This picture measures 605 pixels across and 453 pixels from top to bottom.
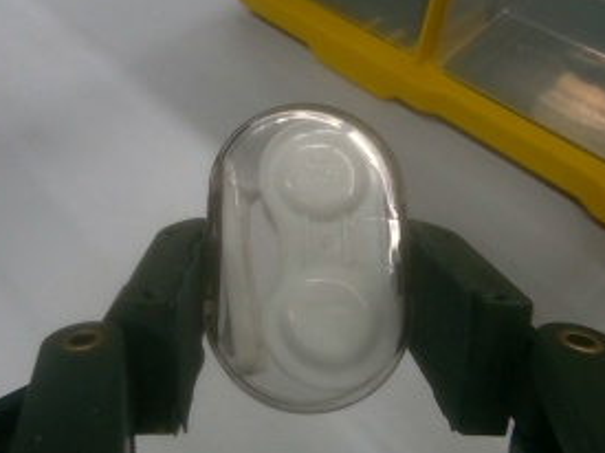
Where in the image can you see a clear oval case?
[306, 256]

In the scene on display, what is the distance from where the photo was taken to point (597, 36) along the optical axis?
192mm

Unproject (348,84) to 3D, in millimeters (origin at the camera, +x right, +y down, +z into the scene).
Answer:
(26, -81, 275)

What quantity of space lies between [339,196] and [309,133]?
0.013m

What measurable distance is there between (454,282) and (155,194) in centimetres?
18.5

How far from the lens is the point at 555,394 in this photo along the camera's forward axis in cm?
6.0

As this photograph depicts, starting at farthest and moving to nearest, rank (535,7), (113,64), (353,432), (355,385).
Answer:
(113,64)
(535,7)
(353,432)
(355,385)

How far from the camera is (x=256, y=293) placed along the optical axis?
0.080 m

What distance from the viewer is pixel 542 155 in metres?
0.223

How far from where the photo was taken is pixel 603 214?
0.216 m

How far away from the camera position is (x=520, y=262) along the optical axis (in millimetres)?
217

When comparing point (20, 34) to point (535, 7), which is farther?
point (20, 34)

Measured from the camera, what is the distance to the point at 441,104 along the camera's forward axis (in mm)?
245

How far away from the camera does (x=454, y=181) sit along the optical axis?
0.240m

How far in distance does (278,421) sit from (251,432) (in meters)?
0.010

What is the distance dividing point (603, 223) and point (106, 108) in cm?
25.7

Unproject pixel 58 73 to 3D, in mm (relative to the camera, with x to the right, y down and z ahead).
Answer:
(-147, -93, 275)

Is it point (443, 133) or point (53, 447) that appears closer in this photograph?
point (53, 447)
